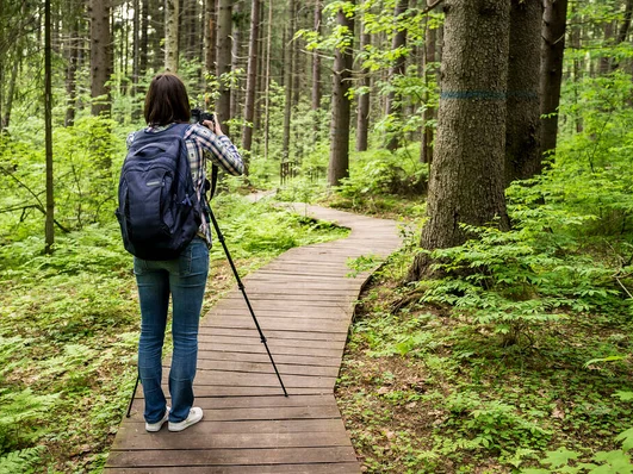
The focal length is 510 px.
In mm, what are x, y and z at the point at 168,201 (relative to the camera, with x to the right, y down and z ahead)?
(-855, -204, 2948)

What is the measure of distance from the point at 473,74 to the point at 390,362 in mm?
3066

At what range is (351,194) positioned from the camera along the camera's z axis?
1511 cm

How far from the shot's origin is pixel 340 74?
582 inches

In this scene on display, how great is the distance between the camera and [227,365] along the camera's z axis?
174 inches

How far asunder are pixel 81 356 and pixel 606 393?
4.63 m

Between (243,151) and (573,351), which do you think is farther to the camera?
(243,151)

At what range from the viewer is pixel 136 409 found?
3695mm

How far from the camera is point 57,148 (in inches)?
383

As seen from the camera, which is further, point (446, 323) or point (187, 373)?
point (446, 323)

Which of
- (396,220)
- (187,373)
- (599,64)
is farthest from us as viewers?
(599,64)

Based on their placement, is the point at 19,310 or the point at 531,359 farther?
the point at 19,310

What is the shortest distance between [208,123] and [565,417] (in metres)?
3.23

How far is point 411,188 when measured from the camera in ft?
49.1

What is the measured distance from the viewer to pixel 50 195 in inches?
309

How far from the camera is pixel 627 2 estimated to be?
15.4m

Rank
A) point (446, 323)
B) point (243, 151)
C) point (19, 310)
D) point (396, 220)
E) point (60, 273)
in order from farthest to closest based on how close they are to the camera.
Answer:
point (243, 151), point (396, 220), point (60, 273), point (19, 310), point (446, 323)

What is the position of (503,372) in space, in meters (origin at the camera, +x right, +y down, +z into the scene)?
(1.57, 1.14, 4.30)

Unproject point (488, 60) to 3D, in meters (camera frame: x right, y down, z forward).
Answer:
(1.78, -1.84, 5.32)

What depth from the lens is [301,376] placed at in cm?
422

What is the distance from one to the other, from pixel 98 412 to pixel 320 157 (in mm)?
20811

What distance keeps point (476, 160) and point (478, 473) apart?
3260mm

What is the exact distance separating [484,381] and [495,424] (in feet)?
2.11
